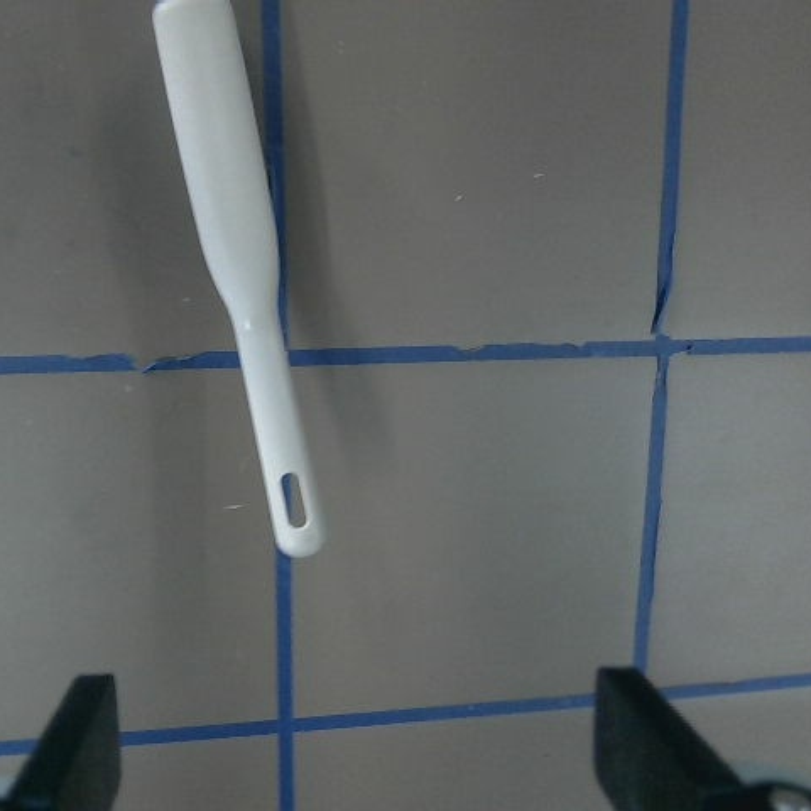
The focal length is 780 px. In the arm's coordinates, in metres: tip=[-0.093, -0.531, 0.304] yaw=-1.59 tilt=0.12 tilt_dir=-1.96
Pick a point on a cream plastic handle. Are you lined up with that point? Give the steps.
Cream plastic handle: at (198, 43)
Spot straight below the gripper: (268, 460)
Error right in the image ≈ -0.028 m
Error up in the image ≈ 0.199 m
Image right, in the arm's axes = (cos(yaw), sin(yaw)) = (cos(-1.59), sin(-1.59)) = (-0.019, -1.000)
Image up, in the arm's axes = (-sin(yaw), cos(yaw)) = (1.000, -0.019)
Move = error right · image right + error up · image up = -0.028 · (-0.019, -1.000) + 0.199 · (1.000, -0.019) = (0.200, 0.024) m
Target = tip + move = (-0.093, -0.531) + (0.200, 0.024) = (0.107, -0.507) m
Length of the move = √(0.200² + 0.024²) = 0.201 m
Lined up (within 0.02 m)? 0.201 ≥ 0.02, so no
